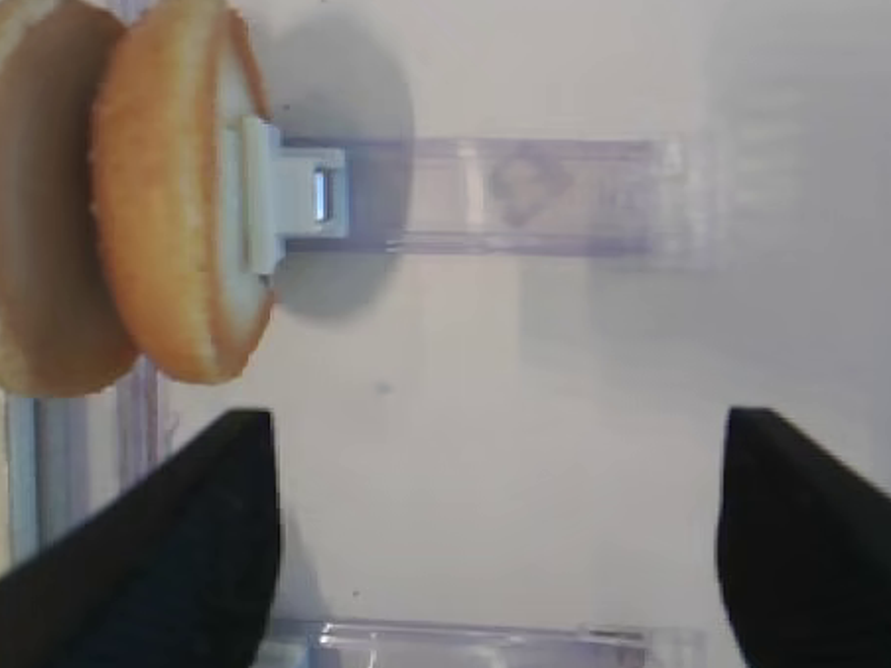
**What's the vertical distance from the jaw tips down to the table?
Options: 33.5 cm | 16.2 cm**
16.2 cm

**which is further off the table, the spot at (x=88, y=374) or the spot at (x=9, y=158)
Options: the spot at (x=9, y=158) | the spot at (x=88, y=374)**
the spot at (x=9, y=158)

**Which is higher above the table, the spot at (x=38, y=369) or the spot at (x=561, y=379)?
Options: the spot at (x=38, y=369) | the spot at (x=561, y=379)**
the spot at (x=38, y=369)

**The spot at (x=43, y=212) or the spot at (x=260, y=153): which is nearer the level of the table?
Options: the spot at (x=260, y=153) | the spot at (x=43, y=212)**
the spot at (x=260, y=153)

